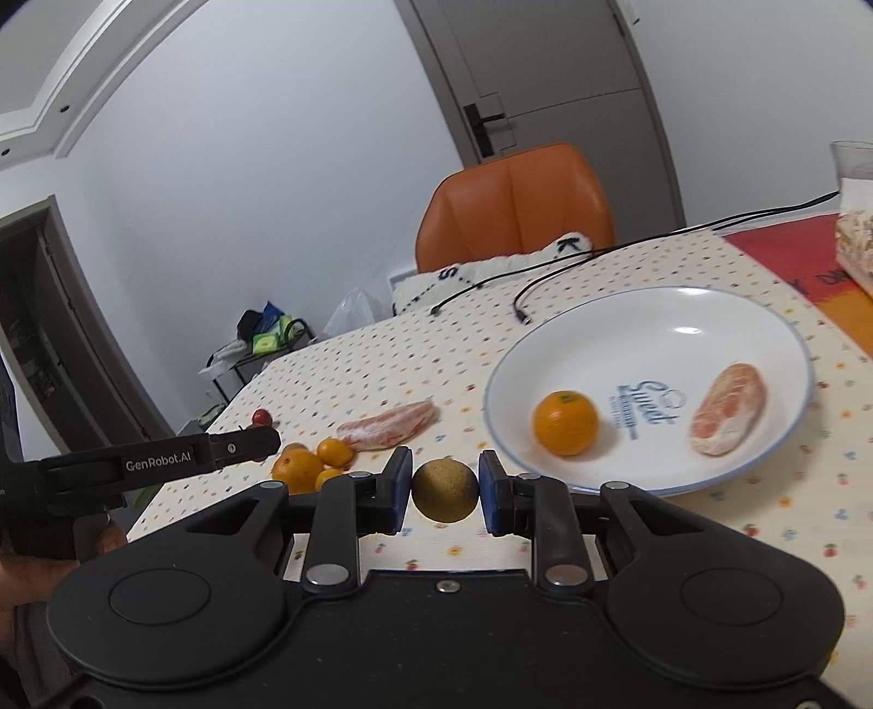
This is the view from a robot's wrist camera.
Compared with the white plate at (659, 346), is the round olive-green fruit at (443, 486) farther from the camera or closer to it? closer
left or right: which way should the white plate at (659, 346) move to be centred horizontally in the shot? left
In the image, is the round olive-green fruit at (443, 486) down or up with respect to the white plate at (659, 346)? down
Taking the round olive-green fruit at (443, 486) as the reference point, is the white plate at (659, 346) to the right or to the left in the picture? right
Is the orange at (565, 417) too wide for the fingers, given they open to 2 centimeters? Yes
